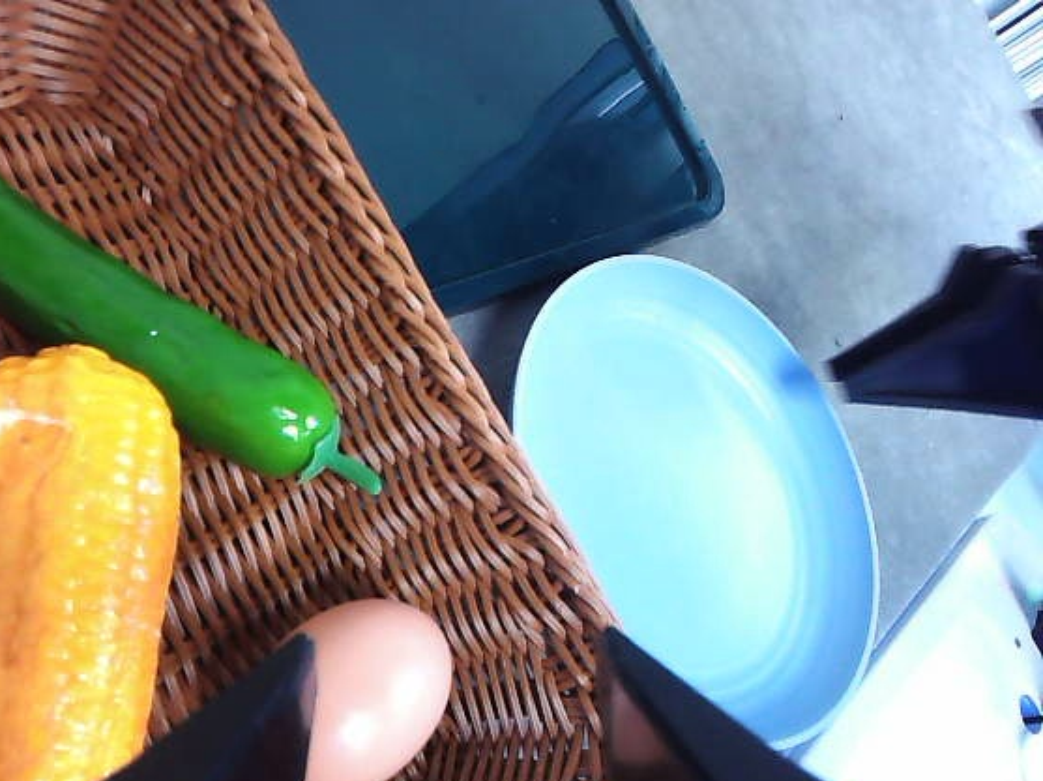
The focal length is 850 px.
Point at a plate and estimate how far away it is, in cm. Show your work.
Location: (682, 439)
Endpoints: (588, 266), (835, 709)
Apparent size = √((835 − 588)² + (709 − 266)²) = 507 px
Physical size ≈ 21.0 cm
Depth = focal length × physical size ÷ apparent size = 850 × 21.0 ÷ 507 = 35.2 cm
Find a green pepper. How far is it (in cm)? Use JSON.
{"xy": [249, 403], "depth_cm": 22.0}
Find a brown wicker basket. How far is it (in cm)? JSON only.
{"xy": [167, 126], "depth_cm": 25.6}
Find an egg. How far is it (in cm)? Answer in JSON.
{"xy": [382, 660], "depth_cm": 21.3}
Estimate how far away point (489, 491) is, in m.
0.241
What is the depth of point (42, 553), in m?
0.171
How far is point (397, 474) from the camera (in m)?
0.249
